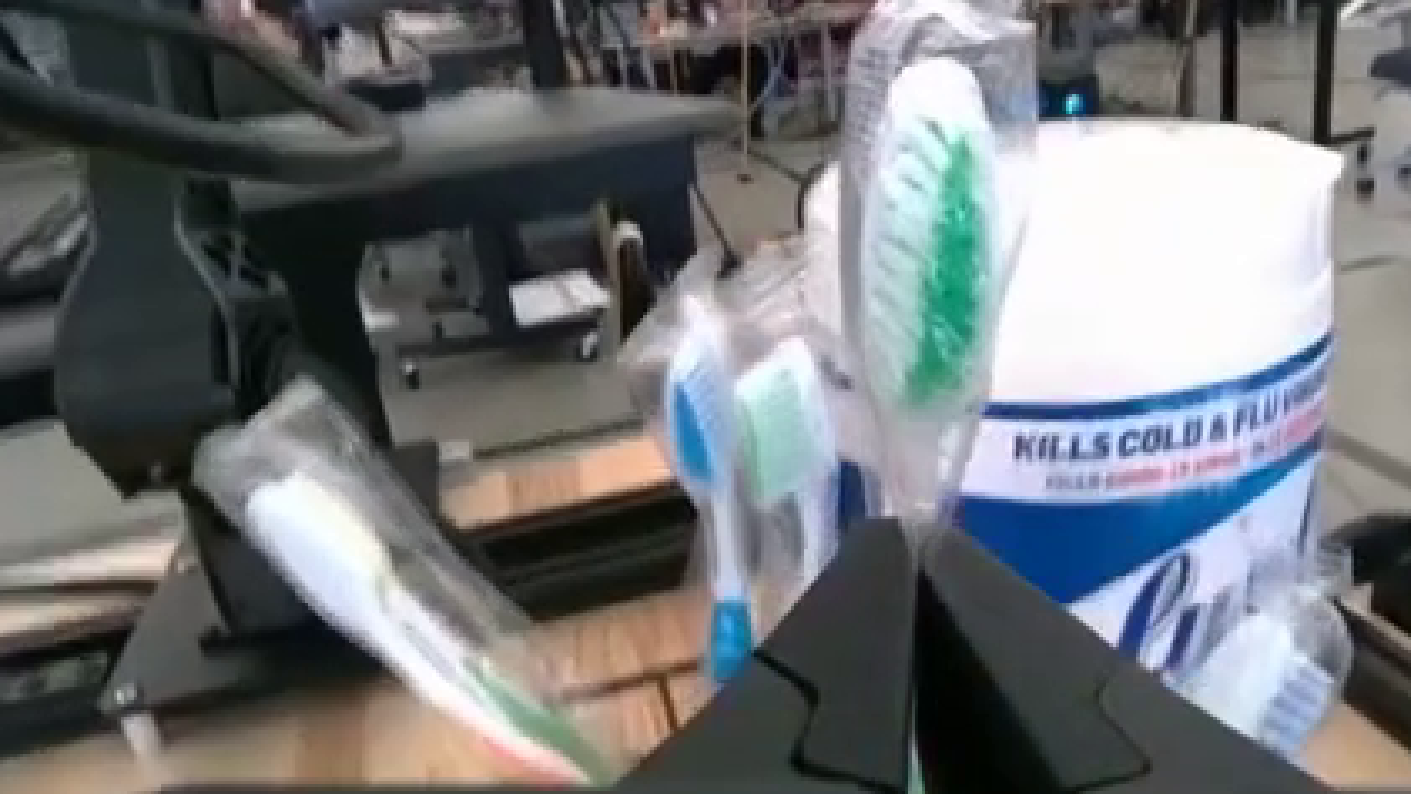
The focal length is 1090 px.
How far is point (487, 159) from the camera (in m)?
0.879
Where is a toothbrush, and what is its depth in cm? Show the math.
Location: (785, 420)
Opposite edges: (744, 470), (837, 461)
Size in the image = sqrt((837 - 744)**2 + (470 - 461)**2) = 93 px
Real size ~ 1.8 cm
Distance = focal length * real size / size in the image = 1090 * 1.8 / 93 = 21.1 cm
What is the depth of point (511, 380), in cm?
318.3
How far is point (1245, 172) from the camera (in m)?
0.202
